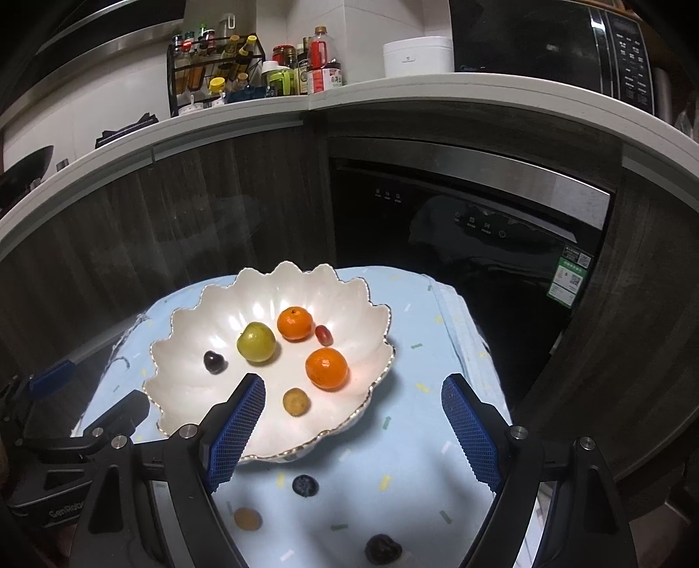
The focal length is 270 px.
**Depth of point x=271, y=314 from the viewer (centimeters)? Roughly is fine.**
38 centimeters

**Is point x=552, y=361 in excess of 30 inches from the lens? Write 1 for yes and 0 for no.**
0

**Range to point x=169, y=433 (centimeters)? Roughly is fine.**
18 centimeters

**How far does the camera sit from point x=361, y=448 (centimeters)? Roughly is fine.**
23 centimeters

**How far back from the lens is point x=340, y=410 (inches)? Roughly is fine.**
10 inches

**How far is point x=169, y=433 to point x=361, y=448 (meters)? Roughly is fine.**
0.18 meters

